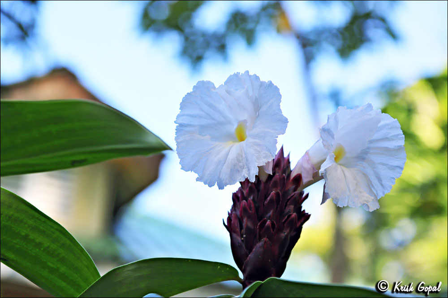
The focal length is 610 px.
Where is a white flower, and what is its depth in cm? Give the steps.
Position in the image: (229, 129)
Opposite edges: (189, 170), (272, 83)
Apparent size = sqrt((272 - 189)^2 + (170 - 83)^2) = 120 px
Real size: about 7.7 cm
Distance from the camera = focal length * real size / apparent size = 610 * 7.7 / 120 = 39.1 cm
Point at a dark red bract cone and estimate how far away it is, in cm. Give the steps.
Position in the image: (265, 222)
Opposite edges: (247, 286), (282, 148)
Apparent size = sqrt((282 - 247)^2 + (286 - 148)^2) = 142 px
Real size: about 8.8 cm
Distance from the camera = focal length * real size / apparent size = 610 * 8.8 / 142 = 37.8 cm
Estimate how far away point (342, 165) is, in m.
0.393
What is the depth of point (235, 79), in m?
0.392
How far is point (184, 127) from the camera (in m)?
0.391
